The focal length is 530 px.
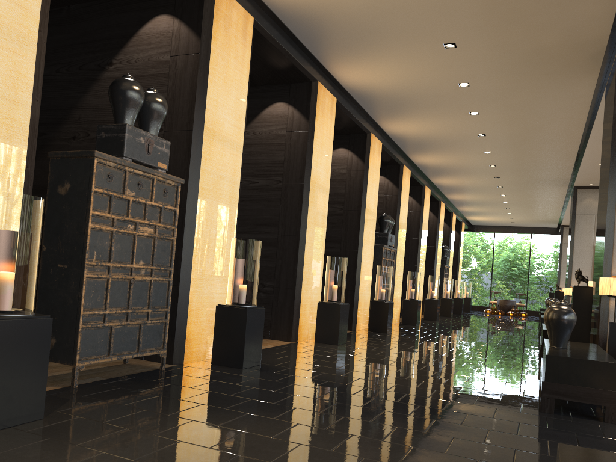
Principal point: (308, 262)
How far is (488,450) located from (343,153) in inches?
339

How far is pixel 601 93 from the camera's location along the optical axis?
836 centimetres

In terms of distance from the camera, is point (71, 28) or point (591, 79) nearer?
point (71, 28)

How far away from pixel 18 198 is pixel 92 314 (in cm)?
150

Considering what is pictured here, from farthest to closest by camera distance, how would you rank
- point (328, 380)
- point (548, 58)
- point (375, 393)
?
point (548, 58), point (328, 380), point (375, 393)

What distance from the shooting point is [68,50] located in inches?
256

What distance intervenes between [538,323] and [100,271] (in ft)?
59.7

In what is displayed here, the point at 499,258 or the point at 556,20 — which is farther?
the point at 499,258

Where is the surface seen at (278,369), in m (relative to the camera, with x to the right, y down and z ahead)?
(-0.32, 1.17, 5.82)

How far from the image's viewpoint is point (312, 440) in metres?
3.40

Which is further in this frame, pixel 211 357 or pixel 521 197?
pixel 521 197

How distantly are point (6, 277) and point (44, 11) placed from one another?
2088 millimetres

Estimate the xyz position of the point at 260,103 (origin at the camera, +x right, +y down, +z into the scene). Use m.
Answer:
(-0.79, -2.63, 8.79)

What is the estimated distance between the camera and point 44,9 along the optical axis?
392 cm

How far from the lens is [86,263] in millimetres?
4310

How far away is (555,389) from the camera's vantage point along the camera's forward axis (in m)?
4.71

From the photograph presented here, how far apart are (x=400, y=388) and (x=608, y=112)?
4.99 m

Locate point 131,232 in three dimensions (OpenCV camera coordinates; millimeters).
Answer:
(-1578, -269, 4761)

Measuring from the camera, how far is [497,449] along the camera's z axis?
3.51 metres

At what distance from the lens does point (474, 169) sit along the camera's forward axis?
14792 mm

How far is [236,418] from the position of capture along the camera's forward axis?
3.75m

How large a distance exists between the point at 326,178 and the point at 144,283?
4773 mm

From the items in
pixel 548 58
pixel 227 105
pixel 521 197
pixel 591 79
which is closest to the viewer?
pixel 227 105
